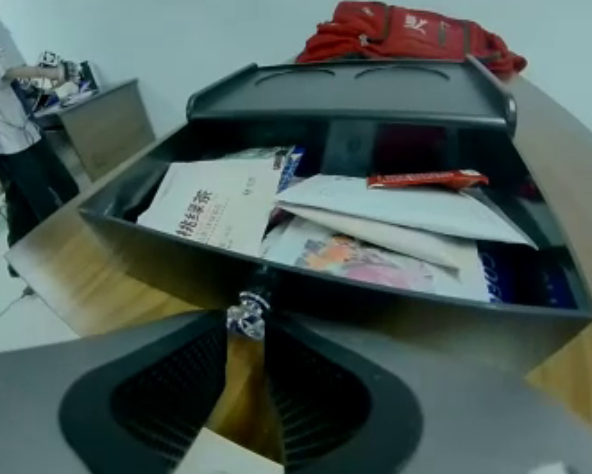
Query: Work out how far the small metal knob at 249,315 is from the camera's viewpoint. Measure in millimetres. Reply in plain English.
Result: I'd estimate 105 mm.
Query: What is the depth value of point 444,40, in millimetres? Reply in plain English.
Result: It's roughly 422 mm from the lens.
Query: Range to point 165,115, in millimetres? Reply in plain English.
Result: Approximately 1075 mm.
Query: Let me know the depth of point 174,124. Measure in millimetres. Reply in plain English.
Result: Roughly 1102 mm.
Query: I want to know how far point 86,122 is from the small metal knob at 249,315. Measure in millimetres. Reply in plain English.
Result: I'd say 1204 mm.
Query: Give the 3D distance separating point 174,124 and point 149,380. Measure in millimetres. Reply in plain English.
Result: It's about 1292 mm.
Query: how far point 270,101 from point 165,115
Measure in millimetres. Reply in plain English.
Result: They're about 1170 mm apart.
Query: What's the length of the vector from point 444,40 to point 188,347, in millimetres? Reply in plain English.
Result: About 631 mm, straight-line.
